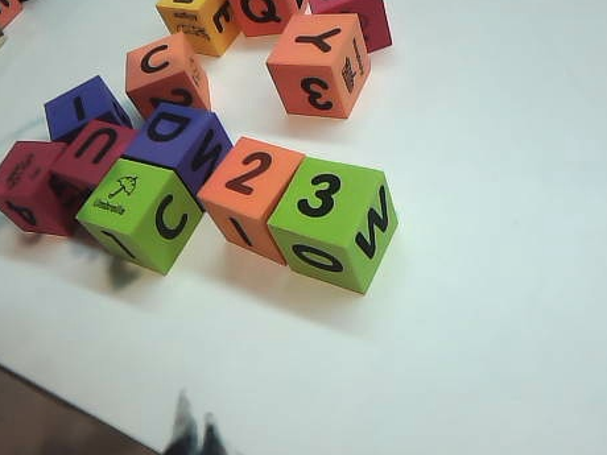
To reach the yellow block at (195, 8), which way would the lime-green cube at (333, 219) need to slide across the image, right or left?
Left.
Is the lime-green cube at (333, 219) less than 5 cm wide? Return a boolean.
False
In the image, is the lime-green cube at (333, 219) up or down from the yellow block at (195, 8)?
Down.
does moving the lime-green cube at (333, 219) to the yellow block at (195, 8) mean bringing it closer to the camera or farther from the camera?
Farther.
